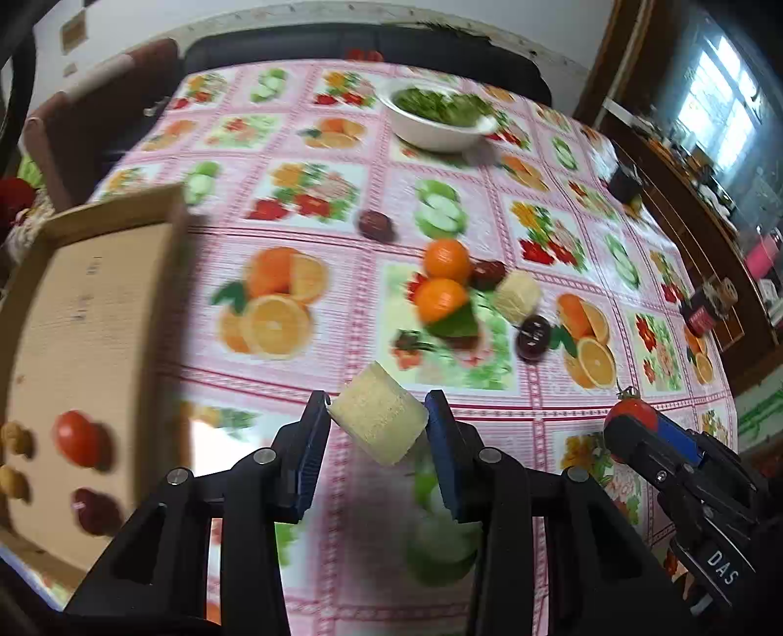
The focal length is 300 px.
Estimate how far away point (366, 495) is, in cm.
14.0
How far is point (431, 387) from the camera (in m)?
0.18
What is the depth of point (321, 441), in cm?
9.9
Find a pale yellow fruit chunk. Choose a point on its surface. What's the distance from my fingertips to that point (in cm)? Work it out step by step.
Where the fingertips would meet: at (376, 399), depth ~ 13.1 cm
Pale yellow fruit chunk: at (373, 409), depth ~ 10.6 cm
Ahead = object depth - fingertip depth = 10.6 - 13.1 = -2.5 cm
Right of the fingertips ~ -0.1 cm
Down from the fingertips ~ -0.3 cm
Distance = sqrt(ahead**2 + right**2 + down**2) = sqrt((-2.5)**2 + (-0.1)**2 + (-0.3)**2) = 2.5 cm
